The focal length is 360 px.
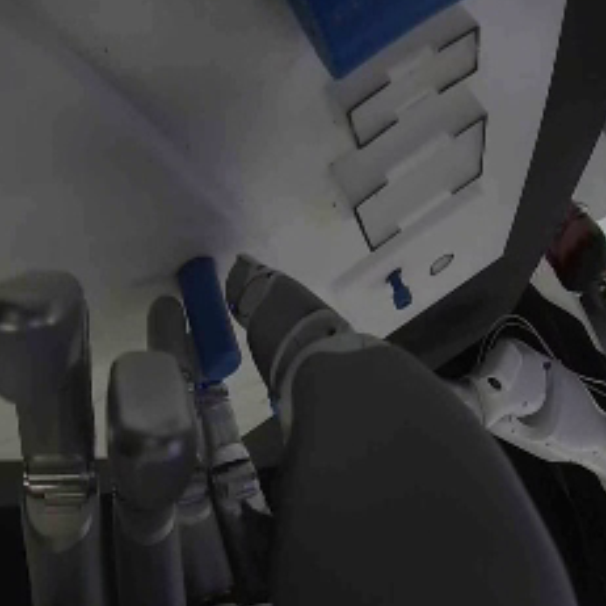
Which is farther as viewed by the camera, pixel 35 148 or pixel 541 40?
pixel 541 40

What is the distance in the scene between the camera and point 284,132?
127 millimetres

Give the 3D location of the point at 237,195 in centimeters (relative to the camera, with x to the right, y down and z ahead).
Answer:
(-2.6, -3.5, 13.9)

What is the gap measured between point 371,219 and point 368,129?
3.9cm

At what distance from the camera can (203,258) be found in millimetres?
136

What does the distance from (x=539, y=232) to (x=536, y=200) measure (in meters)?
0.090

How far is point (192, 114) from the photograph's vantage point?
0.105m

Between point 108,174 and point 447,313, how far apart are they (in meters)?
0.391

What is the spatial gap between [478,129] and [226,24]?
0.108 metres

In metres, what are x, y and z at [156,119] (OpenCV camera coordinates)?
(-0.044, -0.046, 0.099)

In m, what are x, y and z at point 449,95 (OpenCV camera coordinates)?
(0.056, -0.067, 0.126)

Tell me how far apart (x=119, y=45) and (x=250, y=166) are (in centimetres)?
6.1

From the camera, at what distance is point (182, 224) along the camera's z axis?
12.0cm

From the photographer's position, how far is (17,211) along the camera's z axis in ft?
0.259

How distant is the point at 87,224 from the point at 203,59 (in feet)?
0.169

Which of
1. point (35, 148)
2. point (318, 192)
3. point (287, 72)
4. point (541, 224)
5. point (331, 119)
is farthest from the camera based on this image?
point (541, 224)

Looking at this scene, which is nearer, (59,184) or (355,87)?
(59,184)

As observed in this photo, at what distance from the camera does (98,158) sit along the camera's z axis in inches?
3.39

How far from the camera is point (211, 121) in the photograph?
0.110m

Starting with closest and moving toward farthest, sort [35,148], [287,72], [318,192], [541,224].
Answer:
[35,148], [287,72], [318,192], [541,224]

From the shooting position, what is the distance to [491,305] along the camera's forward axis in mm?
504

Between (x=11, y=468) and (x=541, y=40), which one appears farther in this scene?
(x=11, y=468)

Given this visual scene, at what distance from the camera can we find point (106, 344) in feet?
0.463
